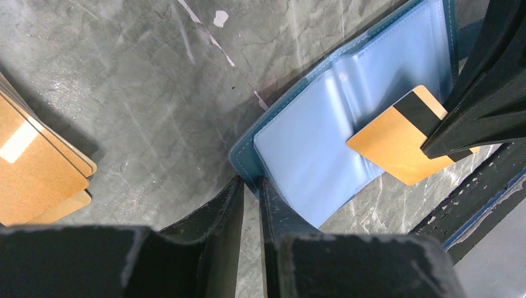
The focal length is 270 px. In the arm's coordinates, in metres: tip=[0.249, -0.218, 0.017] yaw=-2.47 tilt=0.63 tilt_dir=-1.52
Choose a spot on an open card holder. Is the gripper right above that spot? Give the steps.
Open card holder: pixel (298, 155)
Going straight down, the gripper lands at: (245, 175)
Offset right in the image ~ 0.029 m
Offset up in the image ~ 0.011 m
Image right, in the arm's axes = (cos(yaw), sin(yaw)) = (cos(-2.47), sin(-2.47)) = (-0.783, -0.622)
Image up, in the arm's axes = (-sin(yaw), cos(yaw)) = (0.622, -0.783)
Move = offset right * image right + offset up * image up = 0.029 * (-0.783, -0.622) + 0.011 * (0.622, -0.783) = (-0.016, -0.027) m
New position = tip + move = (0.249, -0.218) + (-0.016, -0.027) = (0.233, -0.245) m
Length of the move = sqrt((-0.016)**2 + (-0.027)**2) = 0.031 m
Lined up (within 0.02 m)? 0.031 >= 0.02, so no
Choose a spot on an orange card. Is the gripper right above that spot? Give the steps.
Orange card: pixel (391, 143)
Going straight down, the gripper lands at: (245, 175)
Offset right in the image ~ 0.095 m
Offset up in the image ~ 0.013 m
Image right, in the arm's axes = (cos(yaw), sin(yaw)) = (cos(-2.47), sin(-2.47)) = (-0.783, -0.622)
Image up, in the arm's axes = (-sin(yaw), cos(yaw)) = (0.622, -0.783)
Move = offset right * image right + offset up * image up = 0.095 * (-0.783, -0.622) + 0.013 * (0.622, -0.783) = (-0.066, -0.069) m
New position = tip + move = (0.249, -0.218) + (-0.066, -0.069) = (0.183, -0.287) m
Length of the move = sqrt((-0.066)**2 + (-0.069)**2) = 0.095 m
Lined up (within 0.02 m)? 0.095 >= 0.02, so no
